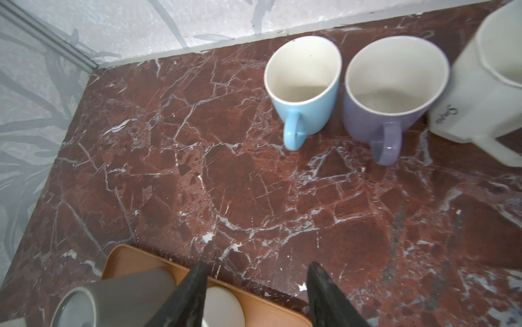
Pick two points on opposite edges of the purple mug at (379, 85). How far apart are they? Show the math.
True size ≈ 8.7 cm
Edge pixels: (349, 64), (422, 115)
Size in pixels = √((422 − 349)² + (115 − 64)²) = 89 px
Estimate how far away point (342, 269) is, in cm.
22.8
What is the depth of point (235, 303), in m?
0.246
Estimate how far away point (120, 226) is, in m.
0.371
